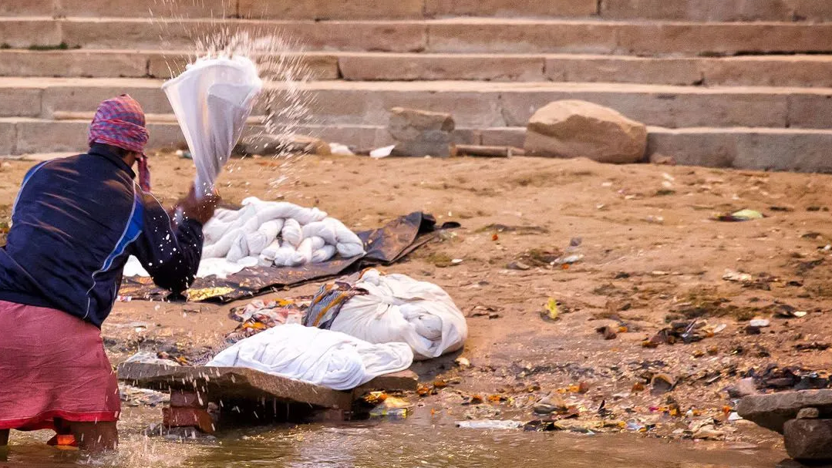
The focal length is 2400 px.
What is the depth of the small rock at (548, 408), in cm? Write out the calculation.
Opposite edges: (532, 406), (567, 411)
Real span ≈ 17.9 cm
Span in pixels = √((567 − 532)² + (411 − 406)²) = 35 px
Distance from the camera = focal length × real span ÷ span in pixels = 2400 × 17.9 ÷ 35 = 1227.4 cm
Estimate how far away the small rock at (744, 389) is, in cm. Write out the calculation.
Opposite edges: (727, 391), (756, 384)
Real span ≈ 14.9 cm
Span in pixels = √((756 − 727)² + (391 − 384)²) = 30 px
Distance from the camera = focal length × real span ÷ span in pixels = 2400 × 14.9 ÷ 30 = 1192.0 cm
